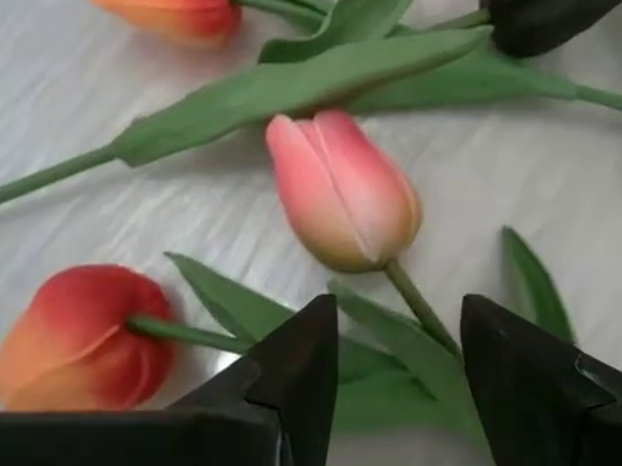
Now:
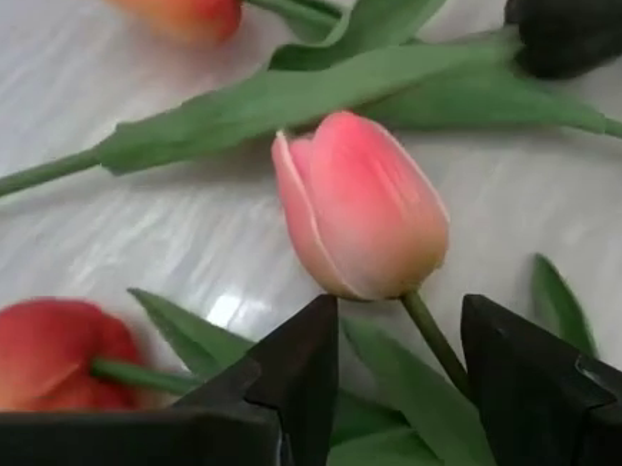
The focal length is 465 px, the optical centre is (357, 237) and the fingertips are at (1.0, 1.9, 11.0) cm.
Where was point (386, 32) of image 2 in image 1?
[368, 25]
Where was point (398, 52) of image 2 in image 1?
[379, 43]
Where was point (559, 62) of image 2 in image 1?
[529, 39]
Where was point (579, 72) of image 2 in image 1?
[549, 47]
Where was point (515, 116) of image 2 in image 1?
[489, 91]
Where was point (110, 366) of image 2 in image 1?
[147, 324]
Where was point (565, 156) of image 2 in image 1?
[538, 123]
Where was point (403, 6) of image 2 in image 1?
[380, 2]
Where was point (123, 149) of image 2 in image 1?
[138, 141]
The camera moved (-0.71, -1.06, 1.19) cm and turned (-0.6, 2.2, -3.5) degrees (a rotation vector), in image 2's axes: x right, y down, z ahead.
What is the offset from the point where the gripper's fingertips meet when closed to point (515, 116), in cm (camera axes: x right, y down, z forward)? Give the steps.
In image 1: (489, 91)
Lens distortion: small
Corrected for the turn = (489, 91) rotated by (0.6, -2.2, 3.5) degrees = (479, 95)
Disparity in x = 479 - 515 = -36 px
Pixels from centre = 479 - 357 = 122 px
Depth = (focal length × move right - pixels from centre × move ahead) / disparity = (465 × (-0.71) - 122 × 1.19) / (-36) = (-330.15 - 145.18) / (-36) = -475.33 / (-36) = 13.2 cm
Right of the camera = (x - centre x) × depth / focal length = (515 - 357) × 13.2 / 465 = 4.5 cm
Down from the camera = (y - centre y) × depth / focal length = (116 - 237) × 13.2 / 465 = -3.4 cm
From the fingertips = (right, down, depth) - fingertips = (4.5, -3.4, 13.2) - (1.0, 1.9, 11.0) = (3.5, -5.3, 2.2) cm
If I closed now, would that point be between the fingertips? no
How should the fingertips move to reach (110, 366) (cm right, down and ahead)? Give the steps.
In image 1: (147, 324)
Lens distortion: small
Corrected for the turn = (147, 324) rotated by (0.6, -2.2, 3.5) degrees = (121, 307)
Disparity in y = 307 - 366 = -59 px
Pixels from centre = 307 - 237 = 70 px
Depth = (focal length × move down - pixels from centre × move ahead) / disparity = (465 × (-1.06) - 70 × 1.19) / (-59) = (-492.9 - 83.3) / (-59) = -576.2 / (-59) = 9.8 cm
Right of the camera = (x - centre x) × depth / focal length = (110 - 357) × 9.8 / 465 = -5.2 cm
Down from the camera = (y - centre y) × depth / focal length = (366 - 237) × 9.8 / 465 = 2.7 cm
From the fingertips = (right, down, depth) - fingertips = (-5.2, 2.7, 9.8) - (1.0, 1.9, 11.0) = (-6.2, 0.8, -1.2) cm
If I closed now, would that point be between the fingertips? no
